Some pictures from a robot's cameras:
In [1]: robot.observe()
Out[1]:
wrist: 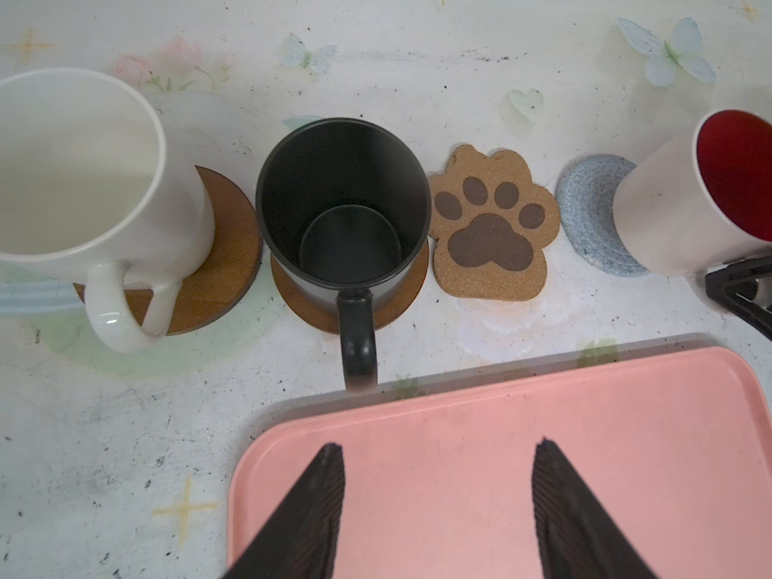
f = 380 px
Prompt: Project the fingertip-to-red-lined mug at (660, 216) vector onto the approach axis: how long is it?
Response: about 16.3 cm

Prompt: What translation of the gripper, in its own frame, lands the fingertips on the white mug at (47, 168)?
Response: left: 19.0 cm, up: 3.7 cm, forward: 12.0 cm

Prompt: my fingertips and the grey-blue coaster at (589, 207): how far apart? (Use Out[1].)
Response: about 27.3 cm

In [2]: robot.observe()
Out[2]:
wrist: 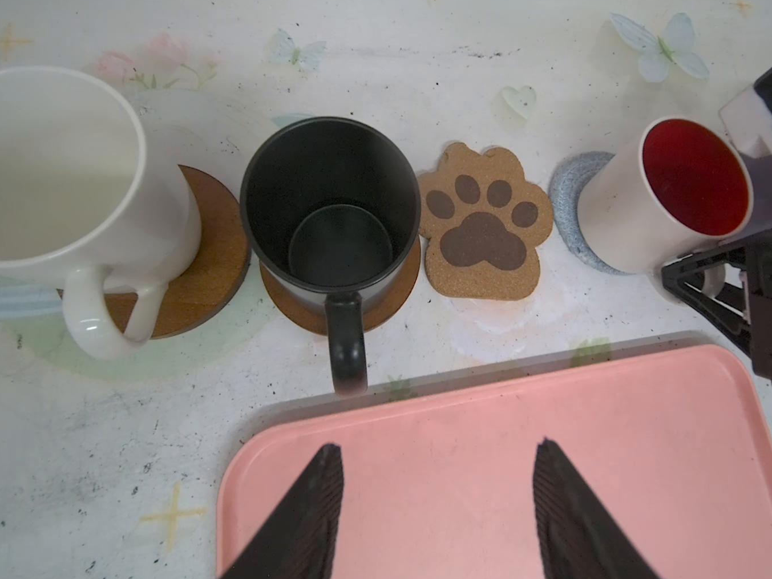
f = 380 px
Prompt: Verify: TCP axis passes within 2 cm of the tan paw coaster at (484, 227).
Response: no

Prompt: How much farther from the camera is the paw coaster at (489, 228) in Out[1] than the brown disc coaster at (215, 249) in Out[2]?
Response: 5.2 cm

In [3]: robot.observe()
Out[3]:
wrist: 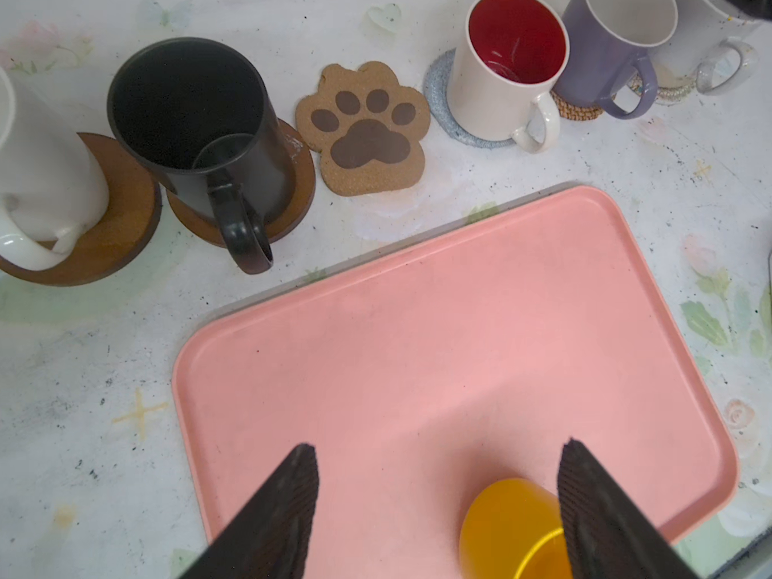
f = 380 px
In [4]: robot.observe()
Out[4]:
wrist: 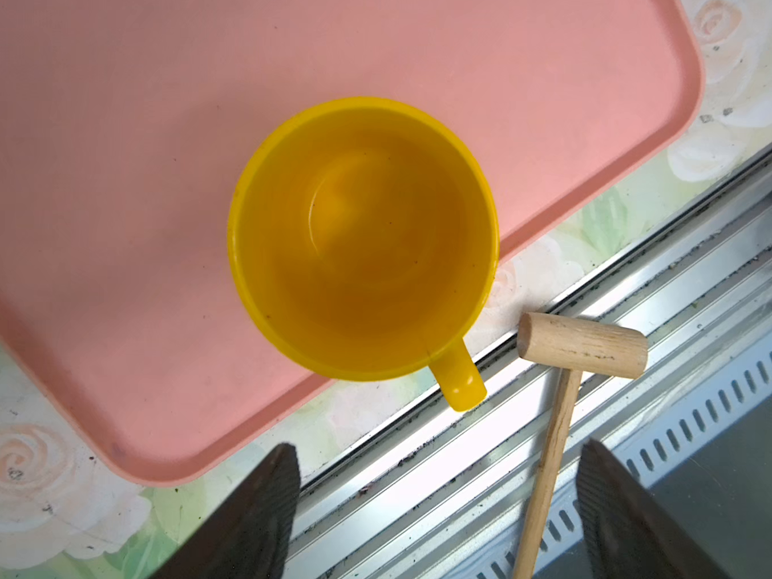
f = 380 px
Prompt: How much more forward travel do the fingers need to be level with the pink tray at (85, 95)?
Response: about 13.7 cm

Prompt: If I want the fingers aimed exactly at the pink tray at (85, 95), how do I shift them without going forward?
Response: left: 17.4 cm, up: 6.6 cm

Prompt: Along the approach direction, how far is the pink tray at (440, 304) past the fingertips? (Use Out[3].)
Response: about 19.7 cm

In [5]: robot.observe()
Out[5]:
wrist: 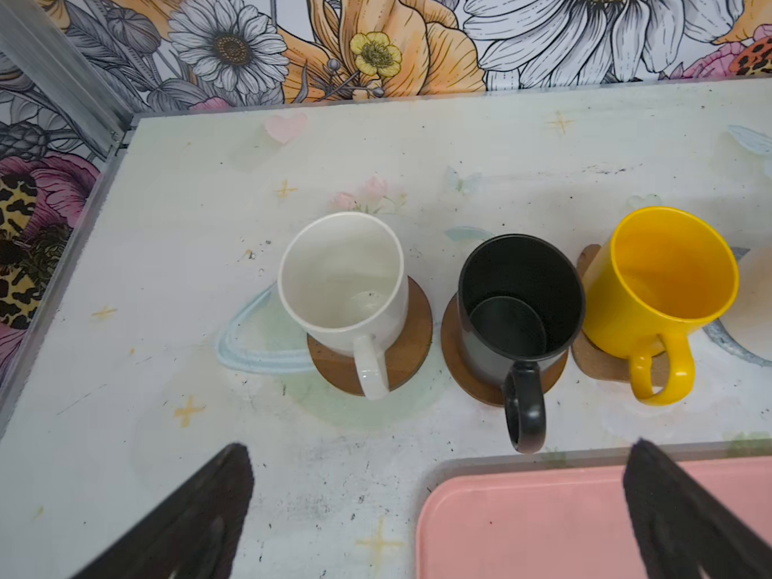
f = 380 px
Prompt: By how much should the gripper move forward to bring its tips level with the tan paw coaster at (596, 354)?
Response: about 18.8 cm

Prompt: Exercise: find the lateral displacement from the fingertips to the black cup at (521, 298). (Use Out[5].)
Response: right: 6.7 cm

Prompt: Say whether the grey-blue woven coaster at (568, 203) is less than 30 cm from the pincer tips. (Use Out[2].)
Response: yes

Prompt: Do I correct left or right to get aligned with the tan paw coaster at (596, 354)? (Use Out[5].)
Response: right

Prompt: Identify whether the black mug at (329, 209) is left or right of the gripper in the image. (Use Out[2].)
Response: left

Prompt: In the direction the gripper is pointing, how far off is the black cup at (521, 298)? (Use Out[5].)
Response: about 21.3 cm

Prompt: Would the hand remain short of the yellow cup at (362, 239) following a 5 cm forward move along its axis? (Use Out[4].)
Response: yes

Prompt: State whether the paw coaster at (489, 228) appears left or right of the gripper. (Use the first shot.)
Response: right

